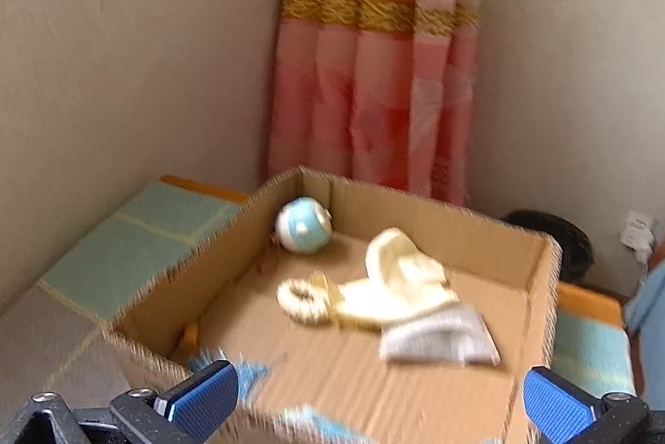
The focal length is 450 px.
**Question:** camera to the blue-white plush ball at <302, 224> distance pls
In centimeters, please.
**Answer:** roughly 38.0cm

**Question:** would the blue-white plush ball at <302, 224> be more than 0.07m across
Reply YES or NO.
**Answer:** NO

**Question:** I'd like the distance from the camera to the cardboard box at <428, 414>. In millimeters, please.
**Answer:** roughly 291mm

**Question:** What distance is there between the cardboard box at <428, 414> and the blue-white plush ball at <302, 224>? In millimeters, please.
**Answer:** roughly 191mm

